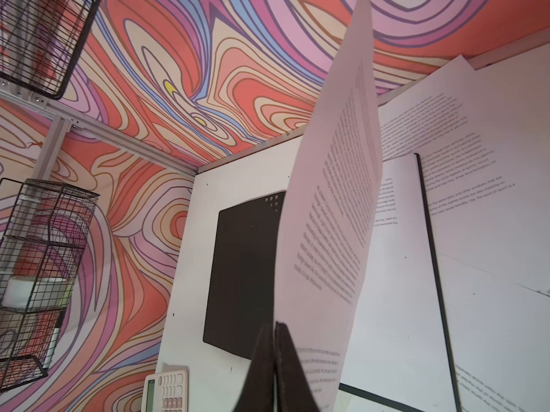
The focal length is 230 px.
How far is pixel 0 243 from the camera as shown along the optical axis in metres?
0.487

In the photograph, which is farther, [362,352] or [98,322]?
[98,322]

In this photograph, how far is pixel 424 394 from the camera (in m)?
0.266

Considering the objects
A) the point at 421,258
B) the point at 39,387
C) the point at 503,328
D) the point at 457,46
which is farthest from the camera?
the point at 39,387

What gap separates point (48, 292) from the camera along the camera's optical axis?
458 mm

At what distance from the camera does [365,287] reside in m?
0.339

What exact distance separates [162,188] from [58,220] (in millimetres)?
280

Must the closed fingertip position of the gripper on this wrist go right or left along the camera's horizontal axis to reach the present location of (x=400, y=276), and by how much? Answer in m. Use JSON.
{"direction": "right", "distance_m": 0.171}

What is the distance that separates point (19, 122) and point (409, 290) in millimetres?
880

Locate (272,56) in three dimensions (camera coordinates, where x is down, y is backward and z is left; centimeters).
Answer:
(-24.2, -39.9, 0.6)

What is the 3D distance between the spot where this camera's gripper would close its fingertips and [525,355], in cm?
29.1

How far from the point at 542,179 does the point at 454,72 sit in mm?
180

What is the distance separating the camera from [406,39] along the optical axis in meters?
0.339

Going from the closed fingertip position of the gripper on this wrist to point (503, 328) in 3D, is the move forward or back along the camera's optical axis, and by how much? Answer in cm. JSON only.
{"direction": "forward", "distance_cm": 14.6}

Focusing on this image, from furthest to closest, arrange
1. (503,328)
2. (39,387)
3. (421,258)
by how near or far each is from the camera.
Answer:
(39,387) → (421,258) → (503,328)

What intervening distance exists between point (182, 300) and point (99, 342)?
0.788 ft

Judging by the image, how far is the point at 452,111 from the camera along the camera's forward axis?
1.075 ft

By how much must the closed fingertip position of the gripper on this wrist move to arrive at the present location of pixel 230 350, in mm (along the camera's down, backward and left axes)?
(231, -384, 91)

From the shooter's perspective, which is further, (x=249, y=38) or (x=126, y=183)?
(x=126, y=183)

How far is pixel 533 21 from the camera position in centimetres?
29.5

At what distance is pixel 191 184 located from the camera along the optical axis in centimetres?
86.5

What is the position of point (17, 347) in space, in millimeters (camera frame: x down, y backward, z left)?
(288, -491, 560)

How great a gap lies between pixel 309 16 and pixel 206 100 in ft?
0.922

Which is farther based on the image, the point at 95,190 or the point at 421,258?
the point at 95,190

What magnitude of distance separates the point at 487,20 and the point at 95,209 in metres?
0.885

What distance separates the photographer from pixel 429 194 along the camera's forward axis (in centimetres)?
31.8

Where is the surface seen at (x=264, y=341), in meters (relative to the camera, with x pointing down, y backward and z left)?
(0.045, -0.081, 0.004)
